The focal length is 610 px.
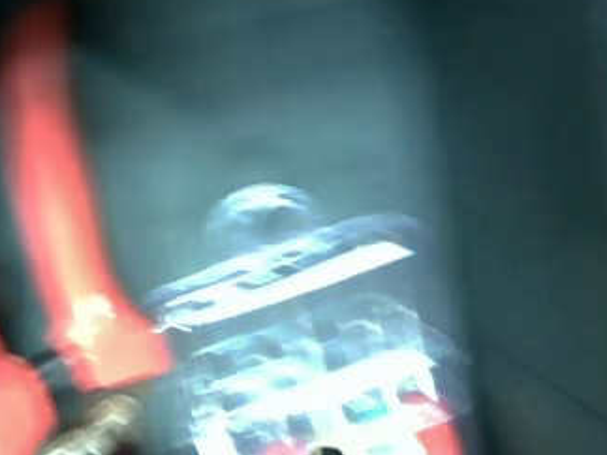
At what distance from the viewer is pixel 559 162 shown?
12.3 cm

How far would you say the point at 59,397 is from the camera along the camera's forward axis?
153 millimetres

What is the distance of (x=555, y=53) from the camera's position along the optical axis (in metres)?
0.117

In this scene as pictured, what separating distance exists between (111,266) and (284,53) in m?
0.069

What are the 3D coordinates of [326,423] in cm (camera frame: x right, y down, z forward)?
(0.6, 5.6, 17.3)

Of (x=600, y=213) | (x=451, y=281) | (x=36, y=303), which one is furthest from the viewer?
(x=451, y=281)

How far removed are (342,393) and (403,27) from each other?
99mm

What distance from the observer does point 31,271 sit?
0.147 metres

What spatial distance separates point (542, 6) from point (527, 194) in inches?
1.49

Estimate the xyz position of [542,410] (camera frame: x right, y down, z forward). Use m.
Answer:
(0.057, 0.044, 0.152)

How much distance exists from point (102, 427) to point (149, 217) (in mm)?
58

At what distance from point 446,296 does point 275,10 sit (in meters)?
0.089

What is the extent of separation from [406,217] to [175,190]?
6.2cm

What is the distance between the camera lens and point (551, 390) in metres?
0.146

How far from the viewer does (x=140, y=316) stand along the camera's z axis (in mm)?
157

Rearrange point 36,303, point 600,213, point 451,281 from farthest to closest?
point 451,281, point 36,303, point 600,213

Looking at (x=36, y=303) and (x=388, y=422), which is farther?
(x=388, y=422)

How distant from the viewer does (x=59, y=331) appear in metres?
0.150

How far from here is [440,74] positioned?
156 millimetres

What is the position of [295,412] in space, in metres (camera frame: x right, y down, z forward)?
(-0.002, 0.052, 0.171)

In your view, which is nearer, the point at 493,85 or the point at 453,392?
the point at 493,85

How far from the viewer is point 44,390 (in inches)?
5.91

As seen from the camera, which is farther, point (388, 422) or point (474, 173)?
point (388, 422)
